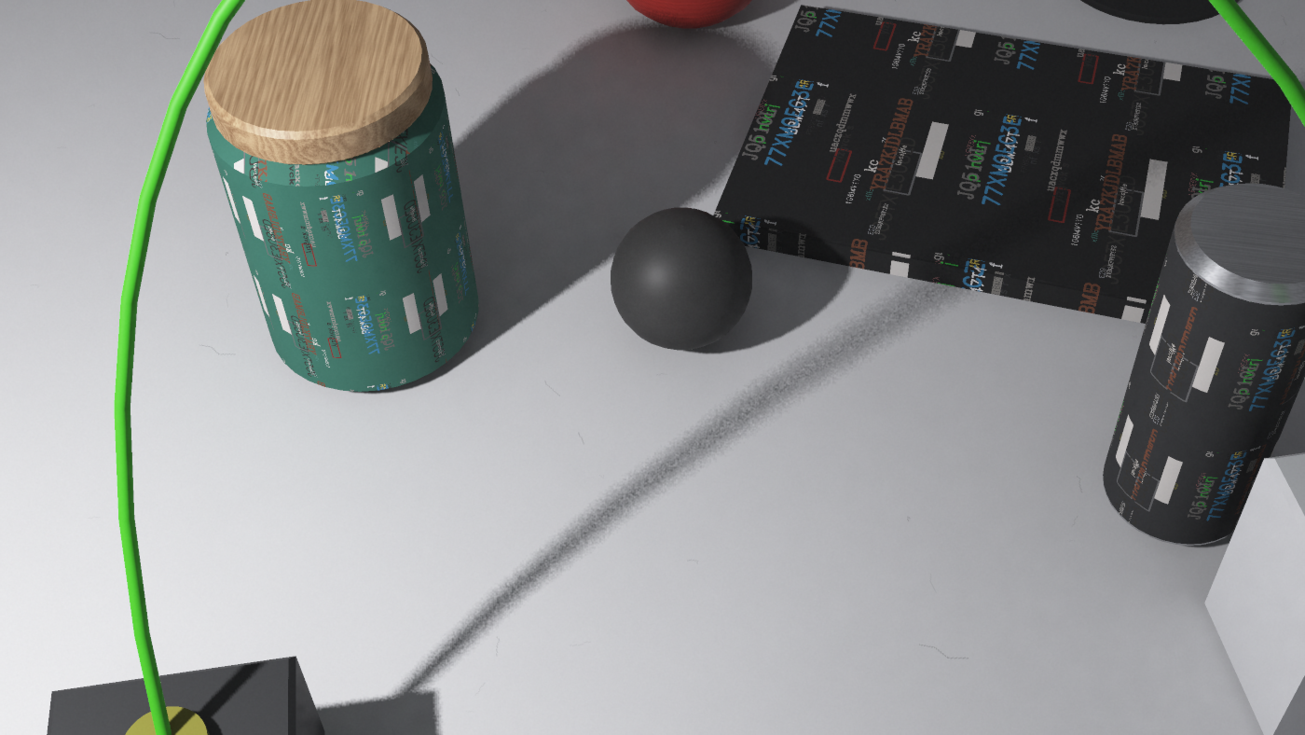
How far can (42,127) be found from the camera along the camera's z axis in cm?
75.6

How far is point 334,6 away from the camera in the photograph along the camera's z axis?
0.58 metres

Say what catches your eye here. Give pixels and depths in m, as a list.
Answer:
- ball (681,278): 0.607 m
- jar (344,191): 0.553 m

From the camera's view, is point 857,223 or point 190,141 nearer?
point 857,223

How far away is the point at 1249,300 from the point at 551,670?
0.849ft

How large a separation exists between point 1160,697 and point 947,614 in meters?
0.08

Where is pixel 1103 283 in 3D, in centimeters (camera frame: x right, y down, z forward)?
(18.4, -3.4, 64.8)

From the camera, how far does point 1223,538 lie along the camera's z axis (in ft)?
1.90

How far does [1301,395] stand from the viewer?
2.039 ft

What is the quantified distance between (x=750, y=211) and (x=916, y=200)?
0.235ft

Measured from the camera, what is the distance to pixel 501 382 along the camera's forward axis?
0.64 m

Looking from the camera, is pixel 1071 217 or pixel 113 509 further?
pixel 1071 217

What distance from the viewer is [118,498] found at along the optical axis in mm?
447

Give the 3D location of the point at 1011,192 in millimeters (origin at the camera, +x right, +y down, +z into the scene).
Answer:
(155, -75, 686)

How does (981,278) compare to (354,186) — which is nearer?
(354,186)

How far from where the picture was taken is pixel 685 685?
0.55 metres

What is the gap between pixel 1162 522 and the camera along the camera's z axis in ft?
1.86

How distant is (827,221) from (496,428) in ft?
0.56
